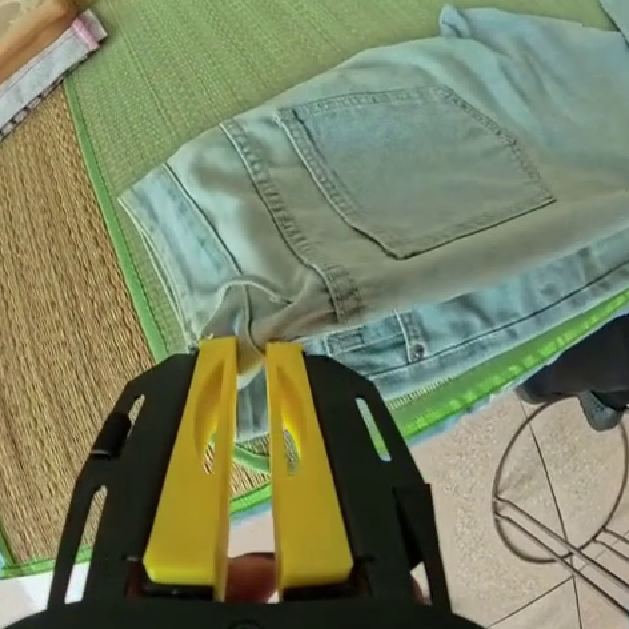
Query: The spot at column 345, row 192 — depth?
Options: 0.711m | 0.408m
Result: 0.408m
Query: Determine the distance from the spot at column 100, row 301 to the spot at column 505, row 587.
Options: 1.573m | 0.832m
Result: 1.573m
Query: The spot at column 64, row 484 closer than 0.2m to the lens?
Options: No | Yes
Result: No
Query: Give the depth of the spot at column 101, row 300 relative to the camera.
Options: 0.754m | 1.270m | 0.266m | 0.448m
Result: 0.448m
